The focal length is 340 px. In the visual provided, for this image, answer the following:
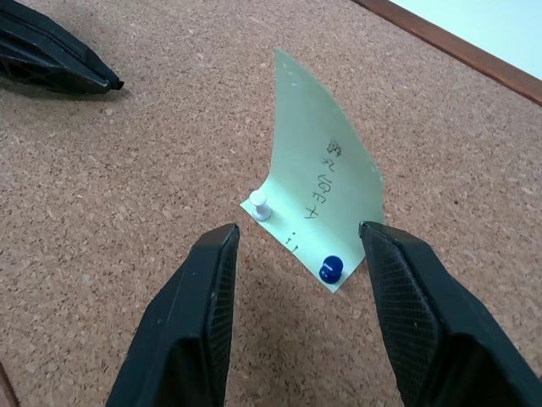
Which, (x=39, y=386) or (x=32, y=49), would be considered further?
(x=32, y=49)

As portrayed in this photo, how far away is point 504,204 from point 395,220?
0.05m

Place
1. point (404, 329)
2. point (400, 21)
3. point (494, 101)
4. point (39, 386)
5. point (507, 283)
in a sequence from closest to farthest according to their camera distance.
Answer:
point (404, 329), point (39, 386), point (507, 283), point (494, 101), point (400, 21)

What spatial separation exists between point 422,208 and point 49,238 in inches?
5.96

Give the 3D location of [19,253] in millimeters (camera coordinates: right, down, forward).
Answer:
(-93, 19, 123)

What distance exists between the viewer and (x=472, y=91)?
0.605 feet

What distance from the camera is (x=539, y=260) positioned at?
132 mm

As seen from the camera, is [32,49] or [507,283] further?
[32,49]

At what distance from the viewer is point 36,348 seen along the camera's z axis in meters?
0.11

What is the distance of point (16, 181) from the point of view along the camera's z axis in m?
0.14

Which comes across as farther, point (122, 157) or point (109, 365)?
point (122, 157)

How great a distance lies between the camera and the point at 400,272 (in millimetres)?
71

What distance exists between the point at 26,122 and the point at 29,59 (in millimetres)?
28

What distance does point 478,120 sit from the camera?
0.17m

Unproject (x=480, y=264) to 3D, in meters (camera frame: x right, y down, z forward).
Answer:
(0.084, 0.024, 0.129)

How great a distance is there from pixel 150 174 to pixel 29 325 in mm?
70

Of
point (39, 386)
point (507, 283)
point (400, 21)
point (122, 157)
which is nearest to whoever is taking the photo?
point (39, 386)

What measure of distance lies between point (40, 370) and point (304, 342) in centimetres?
8.5

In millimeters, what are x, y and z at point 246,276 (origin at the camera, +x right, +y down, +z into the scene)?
(-7, 27, 122)

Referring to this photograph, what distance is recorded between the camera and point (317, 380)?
10.5 centimetres

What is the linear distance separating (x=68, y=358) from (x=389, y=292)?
101 millimetres

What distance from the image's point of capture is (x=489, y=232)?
137 mm

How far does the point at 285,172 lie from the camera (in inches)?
5.06
